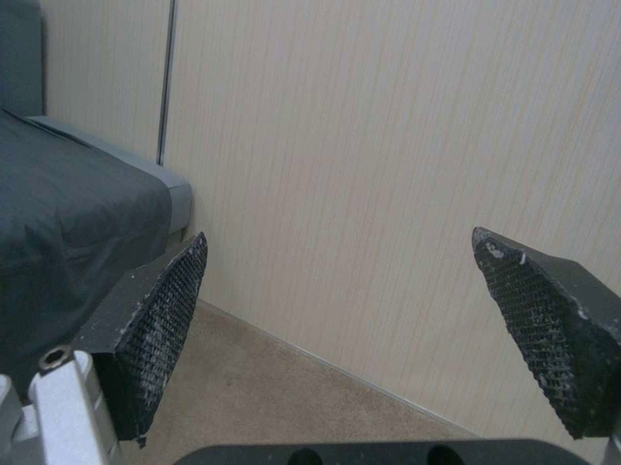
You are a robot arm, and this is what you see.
Which is the more distant of the surface at (59, 19) and the surface at (491, 160)?
surface at (59, 19)

Need to know the nearer one: the surface at (485, 61) or the surface at (249, 165).
surface at (485, 61)

Looking at this photo, what's the depth of the surface at (326, 104) (metres)? Leave out the unit.
0.790

does the surface at (486, 427) exceed 2 m in distance from the camera
Reply YES or NO.
NO.

Report the depth value at the surface at (200, 132). (Unit: metres) Leave out the unit.
0.893

How far does the surface at (326, 104) sit from the surface at (485, 61) (metres)? Leave out the unit.
0.362

What is the direct line distance between the surface at (200, 132) and the surface at (491, 160) (metres)? Leave out the unit.
0.753

